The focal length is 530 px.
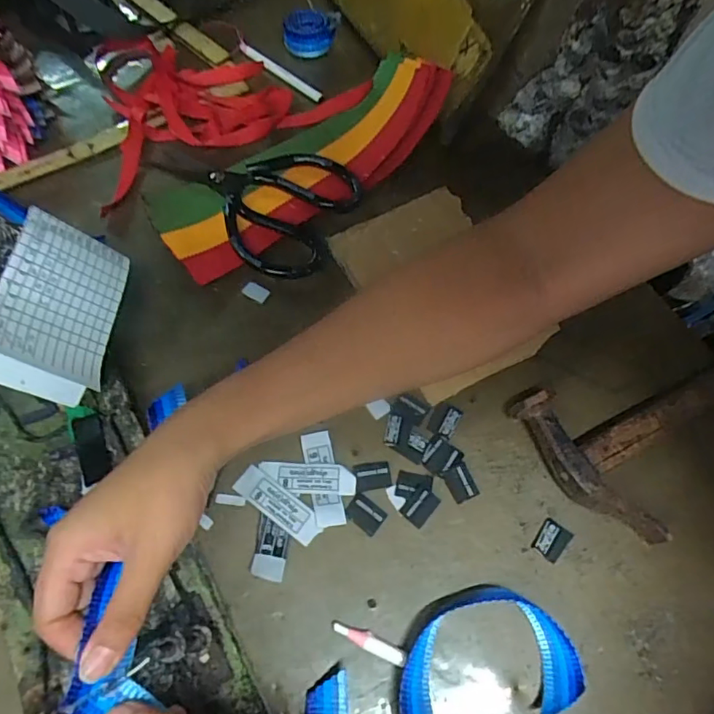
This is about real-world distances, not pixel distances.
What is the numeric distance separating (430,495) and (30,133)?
0.455 metres

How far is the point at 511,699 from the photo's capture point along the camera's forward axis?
30.6cm

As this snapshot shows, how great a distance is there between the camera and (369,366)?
29.9 centimetres

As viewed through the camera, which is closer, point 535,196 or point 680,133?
point 680,133

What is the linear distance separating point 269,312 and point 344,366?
13.8 cm

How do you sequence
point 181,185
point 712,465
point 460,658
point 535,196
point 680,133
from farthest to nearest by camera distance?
point 181,185 > point 712,465 > point 460,658 > point 535,196 > point 680,133

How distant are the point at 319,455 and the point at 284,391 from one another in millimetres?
86

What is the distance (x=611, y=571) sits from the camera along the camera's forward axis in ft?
1.125

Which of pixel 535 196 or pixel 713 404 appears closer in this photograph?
pixel 535 196

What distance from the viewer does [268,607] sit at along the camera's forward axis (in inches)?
12.61

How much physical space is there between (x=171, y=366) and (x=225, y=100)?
0.278m

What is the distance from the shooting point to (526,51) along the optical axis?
1.445ft

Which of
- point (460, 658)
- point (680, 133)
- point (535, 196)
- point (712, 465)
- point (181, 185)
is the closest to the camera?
point (680, 133)

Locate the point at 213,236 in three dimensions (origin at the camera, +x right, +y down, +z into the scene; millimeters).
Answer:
(-117, -98, 427)

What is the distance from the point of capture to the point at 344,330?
0.981 ft

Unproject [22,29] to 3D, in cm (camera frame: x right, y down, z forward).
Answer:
(-36.0, -35.2, 56.5)

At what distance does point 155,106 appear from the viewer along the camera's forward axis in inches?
19.19

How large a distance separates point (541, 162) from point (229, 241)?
33.1 centimetres

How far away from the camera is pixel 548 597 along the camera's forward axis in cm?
33.5

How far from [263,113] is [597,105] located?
0.993 feet

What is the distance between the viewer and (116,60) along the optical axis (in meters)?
0.550

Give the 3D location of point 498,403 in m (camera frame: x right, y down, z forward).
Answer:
(0.106, 0.035, 0.391)

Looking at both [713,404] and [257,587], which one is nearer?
[257,587]
